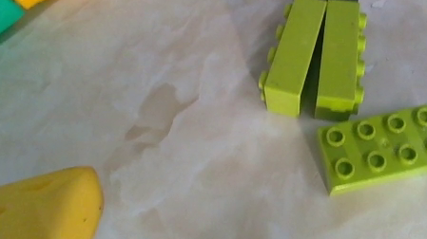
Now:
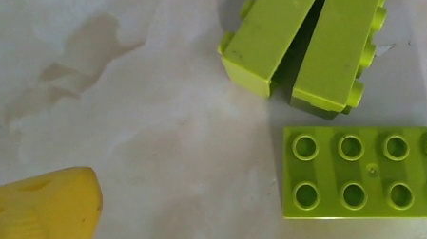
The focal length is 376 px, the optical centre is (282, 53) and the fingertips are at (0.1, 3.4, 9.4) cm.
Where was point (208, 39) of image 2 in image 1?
[244, 85]
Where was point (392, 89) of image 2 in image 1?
[383, 92]
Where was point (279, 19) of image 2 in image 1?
[296, 55]
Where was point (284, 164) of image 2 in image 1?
[323, 152]
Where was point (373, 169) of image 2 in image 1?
[385, 142]
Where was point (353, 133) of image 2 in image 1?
[365, 120]
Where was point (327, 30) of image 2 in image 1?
[330, 55]
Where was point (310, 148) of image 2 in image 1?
[339, 137]
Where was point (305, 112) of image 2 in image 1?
[327, 121]
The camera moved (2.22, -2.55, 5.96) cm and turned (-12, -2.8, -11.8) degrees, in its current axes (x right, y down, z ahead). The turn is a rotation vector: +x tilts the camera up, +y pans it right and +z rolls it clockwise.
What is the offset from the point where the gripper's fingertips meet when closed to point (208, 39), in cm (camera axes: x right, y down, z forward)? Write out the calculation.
Match in image 1: (244, 85)
Lens distortion: small
With the camera's turn undone = (244, 85) rotated by (12, 2.8, 11.8) degrees = (265, 0)
Shift in x = 265 − 208 = 57 px
Pixels from centre = 265 − 282 = -17 px
Depth = (focal length × move right − pixels from centre × move ahead) / shift = (376 × 2.22 − (-17) × 5.96) / 57 = (834.72 − (-101.32)) / 57 = 936.04 / 57 = 16.4 cm
Right of the camera = (x − centre x) × depth / focal length = (208 − 282) × 16.4 / 376 = -3.2 cm
Down from the camera = (y − centre y) × depth / focal length = (39 − 53) × 16.4 / 376 = -0.6 cm
From the fingertips = (right, down, depth) − fingertips = (-3.2, -0.6, 16.4) − (0.1, 3.4, 9.4) = (-3.3, -4.0, 7.0) cm
Between the fingers? no
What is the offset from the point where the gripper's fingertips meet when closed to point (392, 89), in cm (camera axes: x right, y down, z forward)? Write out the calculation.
Match in image 1: (383, 92)
Lens distortion: small
With the camera's turn undone = (383, 92) rotated by (12, 2.8, 11.8) degrees = (400, 35)
Shift in y = 35 − 89 = -54 px
Pixels from centre = 35 − 53 = -18 px
Depth = (focal length × move down − pixels from centre × move ahead) / shift = (376 × (-2.55) − (-18) × 5.96) / (-54) = (-958.8 − (-107.28)) / (-54) = -851.52 / (-54) = 15.8 cm
Right of the camera = (x − centre x) × depth / focal length = (392 − 282) × 15.8 / 376 = 4.6 cm
Down from the camera = (y − centre y) × depth / focal length = (89 − 53) × 15.8 / 376 = 1.5 cm
From the fingertips = (right, down, depth) − fingertips = (4.6, 1.5, 15.8) − (0.1, 3.4, 9.4) = (4.5, -1.9, 6.4) cm
Between the fingers? no
